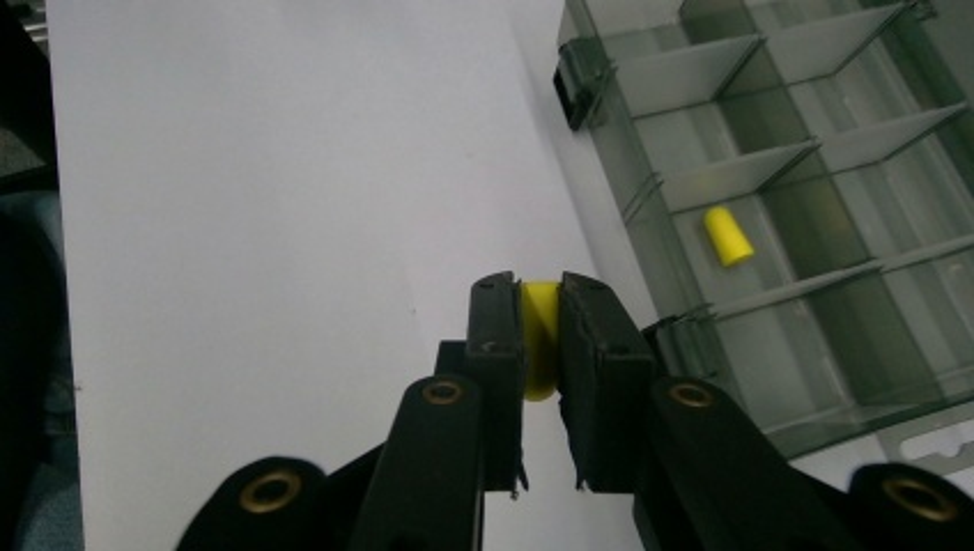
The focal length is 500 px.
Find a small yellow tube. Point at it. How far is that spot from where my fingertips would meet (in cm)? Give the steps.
Where the fingertips would meet: pixel (525, 304), depth ≈ 11.2 cm
Small yellow tube: pixel (731, 246), depth ≈ 19.8 cm
Ahead = object depth - fingertip depth = 19.8 - 11.2 = 8.6 cm
Right of the fingertips ≈ 8.9 cm
Down from the fingertips ≈ -1.8 cm
Straight-line distance = √(ahead² + right² + down²) = √(8.6² + 8.9² + (-1.8)²) = 12.5 cm
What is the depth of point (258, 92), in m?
0.226
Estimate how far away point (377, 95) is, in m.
0.227
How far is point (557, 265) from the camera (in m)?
0.208
